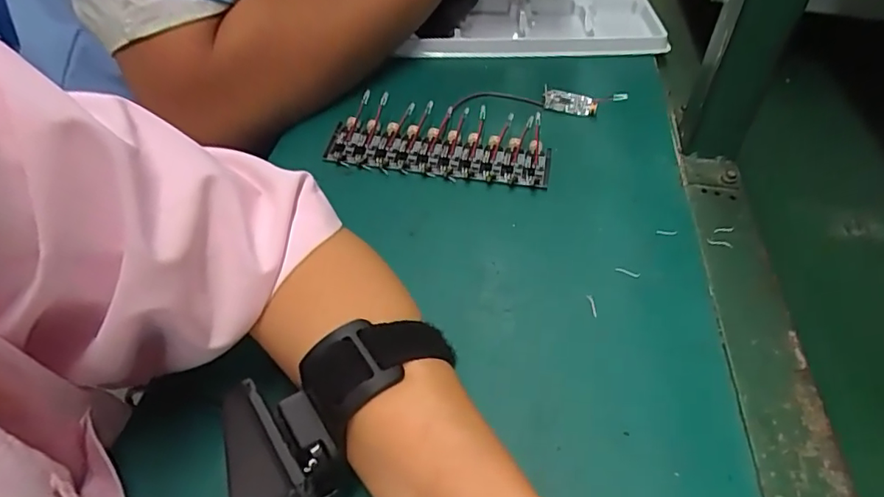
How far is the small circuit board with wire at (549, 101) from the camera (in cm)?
45.6
